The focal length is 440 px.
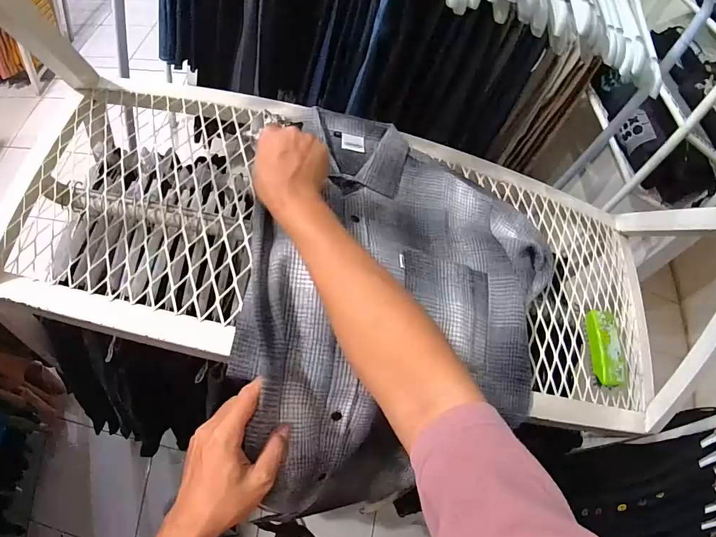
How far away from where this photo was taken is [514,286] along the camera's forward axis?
1.753ft

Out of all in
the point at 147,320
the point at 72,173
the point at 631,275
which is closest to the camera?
the point at 147,320

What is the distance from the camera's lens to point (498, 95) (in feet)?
4.71

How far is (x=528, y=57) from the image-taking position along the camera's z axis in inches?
50.61

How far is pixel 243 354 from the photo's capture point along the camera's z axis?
0.43m

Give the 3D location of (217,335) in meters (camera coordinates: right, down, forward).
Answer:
(-0.143, 0.069, 0.430)

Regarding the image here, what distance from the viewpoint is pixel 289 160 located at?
0.45 m

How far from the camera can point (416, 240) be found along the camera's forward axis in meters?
0.54

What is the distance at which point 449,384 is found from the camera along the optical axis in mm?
328

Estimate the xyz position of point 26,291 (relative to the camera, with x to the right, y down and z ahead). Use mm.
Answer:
(-363, 19, 386)

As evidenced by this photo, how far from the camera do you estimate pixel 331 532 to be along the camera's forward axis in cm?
133.9

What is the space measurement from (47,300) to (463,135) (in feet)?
4.92

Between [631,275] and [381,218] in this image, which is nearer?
[381,218]

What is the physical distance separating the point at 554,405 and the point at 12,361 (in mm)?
1012

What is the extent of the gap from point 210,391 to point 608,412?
1.881 feet

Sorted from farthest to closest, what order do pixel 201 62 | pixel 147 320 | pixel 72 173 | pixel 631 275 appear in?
1. pixel 201 62
2. pixel 631 275
3. pixel 72 173
4. pixel 147 320

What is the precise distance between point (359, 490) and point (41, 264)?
50.5 centimetres

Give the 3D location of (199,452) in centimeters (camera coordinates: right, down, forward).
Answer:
(-13.1, 15.7, 33.3)

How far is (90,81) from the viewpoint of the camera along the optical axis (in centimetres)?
54.5

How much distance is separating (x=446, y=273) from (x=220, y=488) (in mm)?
342

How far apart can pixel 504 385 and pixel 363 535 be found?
114.2 centimetres

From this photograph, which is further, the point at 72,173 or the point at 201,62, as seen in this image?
the point at 201,62
